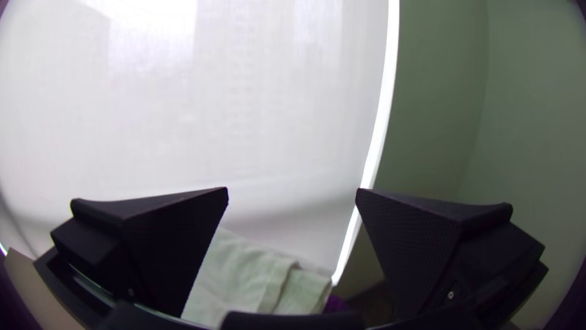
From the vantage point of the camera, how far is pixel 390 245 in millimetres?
72

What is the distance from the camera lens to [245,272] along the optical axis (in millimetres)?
225

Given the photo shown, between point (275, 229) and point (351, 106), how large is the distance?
1.247ft

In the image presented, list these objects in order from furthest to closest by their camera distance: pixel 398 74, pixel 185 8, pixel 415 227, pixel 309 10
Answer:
pixel 398 74
pixel 309 10
pixel 185 8
pixel 415 227

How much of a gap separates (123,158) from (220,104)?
235 millimetres

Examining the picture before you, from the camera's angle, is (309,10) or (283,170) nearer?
(309,10)

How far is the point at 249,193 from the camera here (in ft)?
1.517

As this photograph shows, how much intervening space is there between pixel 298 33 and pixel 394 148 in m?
0.384

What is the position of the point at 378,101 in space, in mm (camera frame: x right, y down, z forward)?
(226, -102, 519)

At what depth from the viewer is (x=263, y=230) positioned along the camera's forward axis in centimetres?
52.1

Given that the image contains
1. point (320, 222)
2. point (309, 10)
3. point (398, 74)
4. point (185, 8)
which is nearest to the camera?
point (185, 8)

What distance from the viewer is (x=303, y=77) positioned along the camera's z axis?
417mm

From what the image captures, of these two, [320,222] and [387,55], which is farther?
[320,222]

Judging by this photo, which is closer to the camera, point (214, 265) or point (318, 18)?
point (214, 265)

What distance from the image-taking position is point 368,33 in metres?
0.430

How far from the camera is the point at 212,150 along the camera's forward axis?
39.5 cm

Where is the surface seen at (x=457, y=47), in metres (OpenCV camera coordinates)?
(0.553, -0.311, 0.494)

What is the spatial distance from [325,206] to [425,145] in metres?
0.379

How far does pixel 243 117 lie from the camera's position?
0.399 m

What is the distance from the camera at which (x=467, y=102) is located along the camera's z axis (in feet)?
2.040

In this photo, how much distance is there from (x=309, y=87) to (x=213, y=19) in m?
0.236

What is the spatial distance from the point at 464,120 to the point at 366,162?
522 millimetres

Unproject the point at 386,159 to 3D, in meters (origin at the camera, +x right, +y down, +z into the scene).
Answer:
(0.255, 0.054, 0.534)
